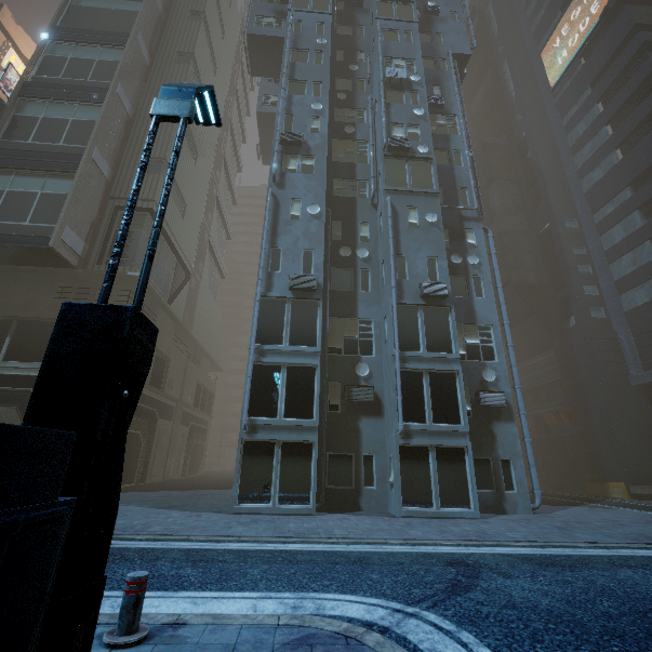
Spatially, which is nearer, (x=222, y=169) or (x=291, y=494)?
(x=291, y=494)

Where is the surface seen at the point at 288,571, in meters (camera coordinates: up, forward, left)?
(-4.47, 6.40, 0.69)

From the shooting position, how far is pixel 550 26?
37.5 m

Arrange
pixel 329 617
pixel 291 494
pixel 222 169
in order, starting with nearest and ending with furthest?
pixel 329 617 < pixel 291 494 < pixel 222 169

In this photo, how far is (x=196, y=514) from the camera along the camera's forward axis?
12.1 metres

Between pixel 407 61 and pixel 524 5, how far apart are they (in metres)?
35.7

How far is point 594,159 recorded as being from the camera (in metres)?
30.9

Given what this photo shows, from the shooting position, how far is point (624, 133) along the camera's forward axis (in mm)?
27967

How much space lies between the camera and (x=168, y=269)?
1094 inches

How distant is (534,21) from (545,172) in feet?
74.2

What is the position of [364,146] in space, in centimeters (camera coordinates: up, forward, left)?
(1119, 2133, -243)

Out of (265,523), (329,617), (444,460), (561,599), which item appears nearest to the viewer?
(329,617)

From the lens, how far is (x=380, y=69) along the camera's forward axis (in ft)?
69.0

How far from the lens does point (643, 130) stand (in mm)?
27007

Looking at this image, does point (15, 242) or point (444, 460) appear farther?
point (15, 242)

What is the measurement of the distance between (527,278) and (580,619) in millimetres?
31835

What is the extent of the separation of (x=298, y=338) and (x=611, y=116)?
114ft

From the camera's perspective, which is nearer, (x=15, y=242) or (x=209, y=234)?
(x=15, y=242)

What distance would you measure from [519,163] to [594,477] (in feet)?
100

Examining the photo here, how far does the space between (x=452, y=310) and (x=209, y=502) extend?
1376 centimetres

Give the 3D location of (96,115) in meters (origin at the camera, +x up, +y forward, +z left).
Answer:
(13.84, 22.33, 15.02)

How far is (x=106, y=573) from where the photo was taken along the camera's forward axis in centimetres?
598

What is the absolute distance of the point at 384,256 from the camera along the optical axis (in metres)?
17.0
